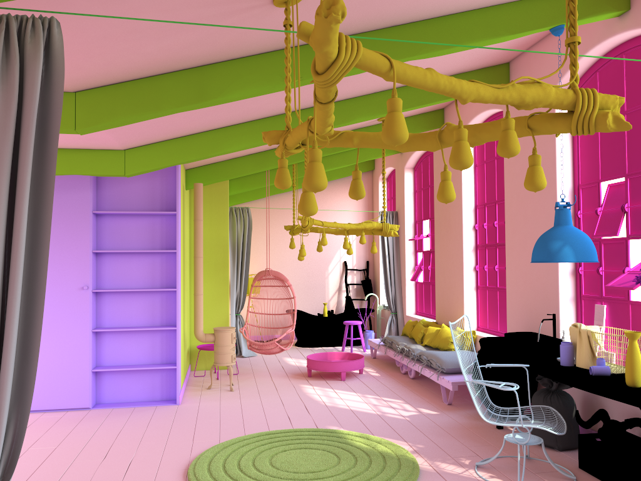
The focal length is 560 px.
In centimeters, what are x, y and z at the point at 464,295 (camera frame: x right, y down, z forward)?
(209, 70, 805)

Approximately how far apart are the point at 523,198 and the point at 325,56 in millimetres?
5111

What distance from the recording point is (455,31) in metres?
4.46

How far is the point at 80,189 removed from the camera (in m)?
6.58

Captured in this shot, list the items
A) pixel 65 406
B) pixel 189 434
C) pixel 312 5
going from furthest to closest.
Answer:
pixel 65 406, pixel 189 434, pixel 312 5

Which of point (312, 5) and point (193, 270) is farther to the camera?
point (193, 270)

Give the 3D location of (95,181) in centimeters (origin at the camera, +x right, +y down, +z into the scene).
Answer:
(-276, -80, 680)

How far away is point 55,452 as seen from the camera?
5.05 m

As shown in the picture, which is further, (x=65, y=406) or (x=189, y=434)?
(x=65, y=406)

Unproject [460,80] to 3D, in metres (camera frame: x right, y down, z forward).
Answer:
(0.57, -0.68, 2.27)

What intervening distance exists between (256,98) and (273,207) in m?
7.16

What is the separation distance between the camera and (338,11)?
1.74 m

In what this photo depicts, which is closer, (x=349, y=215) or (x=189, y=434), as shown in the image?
(x=189, y=434)

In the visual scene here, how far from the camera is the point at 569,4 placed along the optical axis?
256 cm

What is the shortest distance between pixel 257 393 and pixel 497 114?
4896mm

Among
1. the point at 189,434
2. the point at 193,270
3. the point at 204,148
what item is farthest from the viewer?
the point at 193,270

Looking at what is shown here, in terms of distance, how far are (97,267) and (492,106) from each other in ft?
17.7

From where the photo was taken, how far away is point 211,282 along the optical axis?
8.98 m

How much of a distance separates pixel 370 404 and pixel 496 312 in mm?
2229

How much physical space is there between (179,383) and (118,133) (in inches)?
123

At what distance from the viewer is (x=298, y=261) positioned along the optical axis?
41.1ft

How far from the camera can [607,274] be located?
17.6ft

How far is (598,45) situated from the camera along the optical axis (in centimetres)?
517
